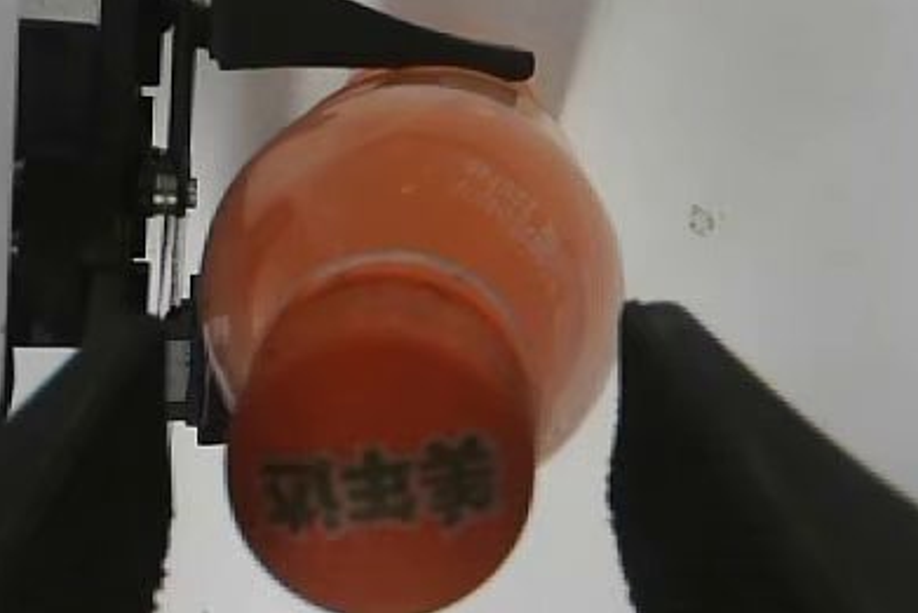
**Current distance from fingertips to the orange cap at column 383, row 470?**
2.3 cm.

